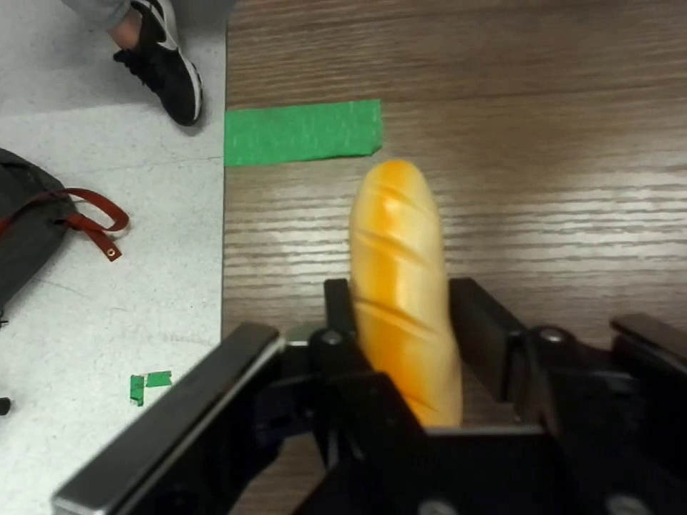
**Depth reading at the point at (241,87)? A rough figure will do. Tell me briefly.**
Depth: 21 cm.

**Give me the depth of the bread at pixel (396,264). A rough figure will do. Tell me briefly.**
Estimated at 15 cm.

**Compared with the point at (176,136), is the point at (385,345) farther from the camera? (yes/no)**
no

**How far is the point at (385,345) to the bread at pixel (396,264)? A rough figure will do. Tell me briefly.**
Around 2 cm.

**Am I right that the point at (500,207) is closer to the camera than the point at (154,241), or not? (yes/no)**
yes

**Say the depth of the point at (326,244). A rough figure will do. Tell me briefly.**
19 cm, roughly.

**Depth of the point at (1,265) from the viewer? A rough figure will do. Tell me briefly.**
It's 87 cm away.

